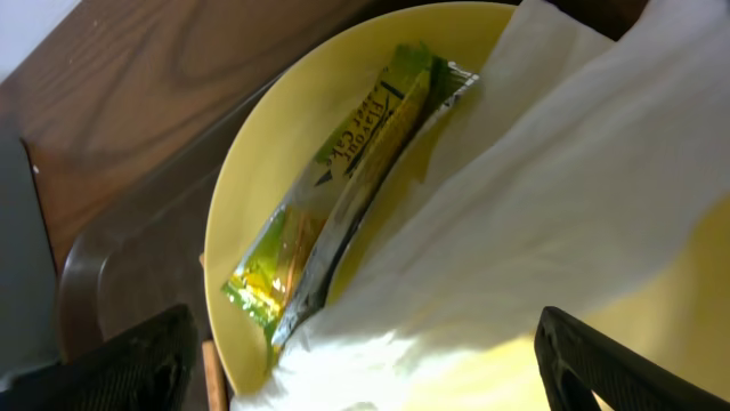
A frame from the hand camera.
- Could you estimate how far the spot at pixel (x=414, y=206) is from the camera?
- 148 millimeters.
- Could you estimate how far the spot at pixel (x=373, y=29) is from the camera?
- 144 millimeters.
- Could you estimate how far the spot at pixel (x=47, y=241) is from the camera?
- 240 millimeters.
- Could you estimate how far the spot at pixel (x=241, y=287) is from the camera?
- 158 millimeters.
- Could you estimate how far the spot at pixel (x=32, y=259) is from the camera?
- 227 millimeters.
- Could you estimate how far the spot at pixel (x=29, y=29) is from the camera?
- 255 millimeters.
